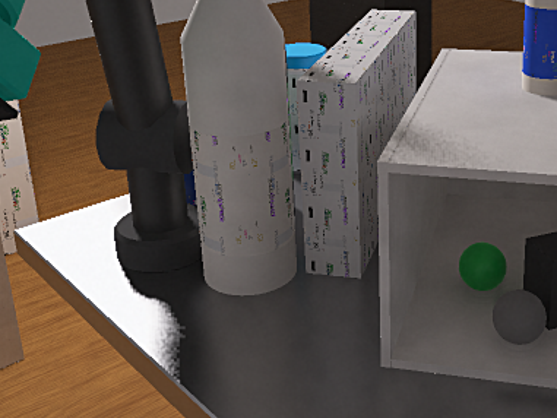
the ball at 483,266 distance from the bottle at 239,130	24.0 cm
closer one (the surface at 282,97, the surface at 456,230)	the surface at 282,97
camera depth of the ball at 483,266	71.0 cm
